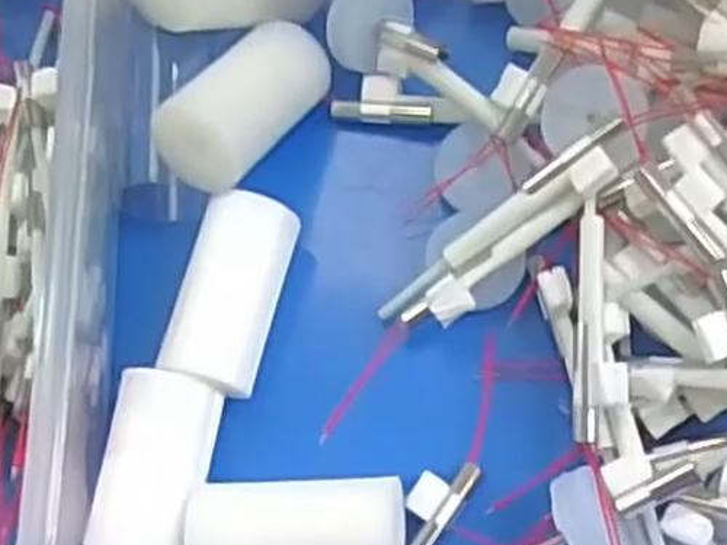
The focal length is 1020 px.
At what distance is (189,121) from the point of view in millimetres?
210

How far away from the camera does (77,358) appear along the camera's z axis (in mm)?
208

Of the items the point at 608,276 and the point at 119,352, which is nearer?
the point at 608,276

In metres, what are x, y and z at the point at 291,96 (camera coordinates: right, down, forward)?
(-0.015, -0.038, 0.227)

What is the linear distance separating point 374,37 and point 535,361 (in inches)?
3.21

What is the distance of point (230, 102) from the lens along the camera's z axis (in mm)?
212

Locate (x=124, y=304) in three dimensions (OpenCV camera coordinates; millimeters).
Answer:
(-53, 7, 231)

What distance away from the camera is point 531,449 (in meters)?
0.20

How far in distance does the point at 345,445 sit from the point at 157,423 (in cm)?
3.9

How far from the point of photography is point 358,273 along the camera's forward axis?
225 mm

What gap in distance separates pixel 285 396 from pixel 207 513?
3.2 cm

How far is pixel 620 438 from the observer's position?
7.62 inches

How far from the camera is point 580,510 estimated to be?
0.18 m

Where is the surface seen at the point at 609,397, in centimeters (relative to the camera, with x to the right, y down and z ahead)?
(4.6, 2.3, 18.8)

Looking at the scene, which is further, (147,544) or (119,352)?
(119,352)

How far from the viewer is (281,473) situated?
0.21 metres

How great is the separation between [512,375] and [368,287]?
1.48 inches

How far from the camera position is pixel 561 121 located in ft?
0.69

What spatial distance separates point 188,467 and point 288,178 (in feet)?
0.23

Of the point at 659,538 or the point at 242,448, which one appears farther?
the point at 242,448
